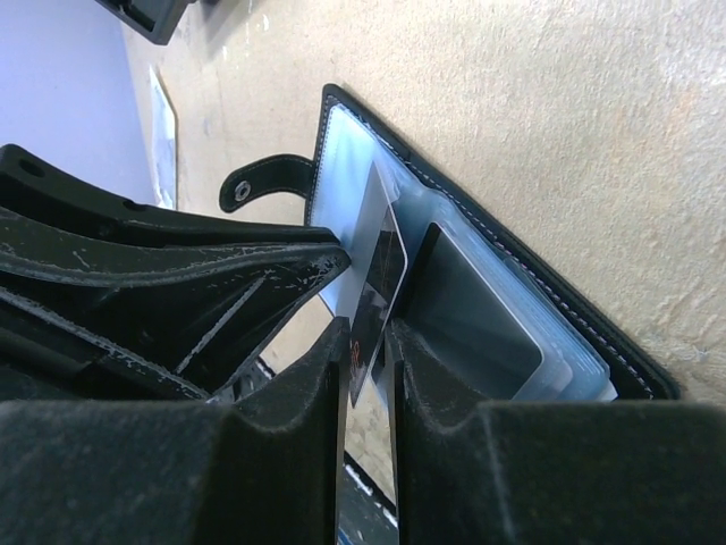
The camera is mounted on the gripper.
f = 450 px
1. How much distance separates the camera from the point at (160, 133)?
48 cm, roughly.
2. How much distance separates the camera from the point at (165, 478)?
3 cm, roughly.
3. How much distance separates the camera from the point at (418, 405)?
8 cm, roughly.
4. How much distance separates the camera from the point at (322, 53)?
19 cm, roughly.
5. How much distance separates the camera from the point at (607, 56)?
9 cm, roughly.
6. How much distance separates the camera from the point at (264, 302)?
18 cm, roughly.
